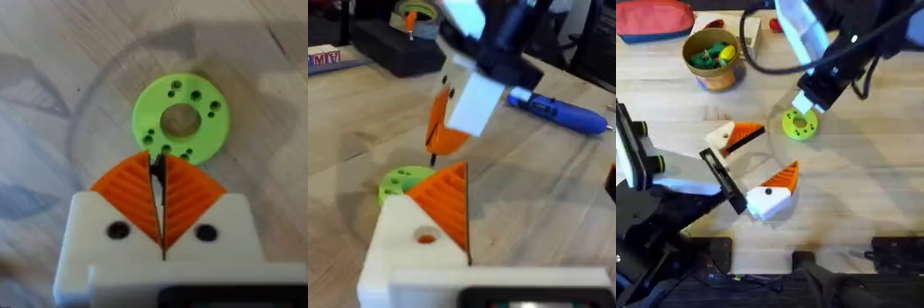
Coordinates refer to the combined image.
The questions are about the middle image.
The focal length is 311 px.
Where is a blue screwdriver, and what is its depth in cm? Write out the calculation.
Location: (558, 112)
Endpoints: (553, 122), (561, 100)
Apparent size = √((561 − 553)² + (122 − 100)²) = 23 px
True size ≈ 4.7 cm
Distance from the camera = focal length × true size / apparent size = 311 × 4.7 / 23 = 63.6 cm
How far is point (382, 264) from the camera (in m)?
0.095
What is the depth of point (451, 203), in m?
0.130
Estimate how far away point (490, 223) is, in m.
0.378
